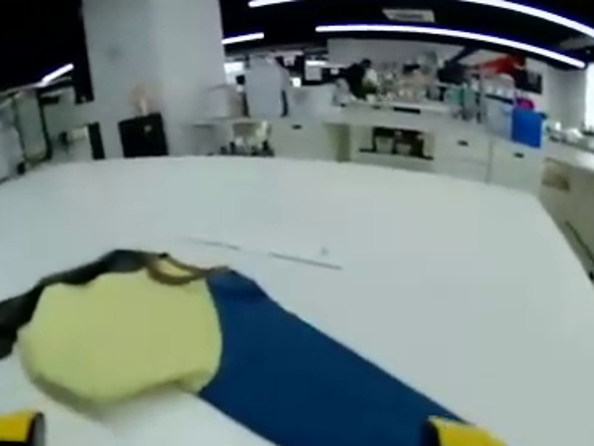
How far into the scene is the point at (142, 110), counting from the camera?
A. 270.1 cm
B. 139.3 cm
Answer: A.
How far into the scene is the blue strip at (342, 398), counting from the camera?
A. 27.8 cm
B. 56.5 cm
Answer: A.
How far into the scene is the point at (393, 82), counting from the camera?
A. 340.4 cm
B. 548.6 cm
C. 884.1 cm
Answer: B.
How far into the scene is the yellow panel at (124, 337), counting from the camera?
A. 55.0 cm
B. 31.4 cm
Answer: B.
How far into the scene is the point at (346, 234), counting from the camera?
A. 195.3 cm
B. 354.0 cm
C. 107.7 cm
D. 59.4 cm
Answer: D.
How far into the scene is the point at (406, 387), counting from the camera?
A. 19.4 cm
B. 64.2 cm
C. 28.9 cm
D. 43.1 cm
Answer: C.
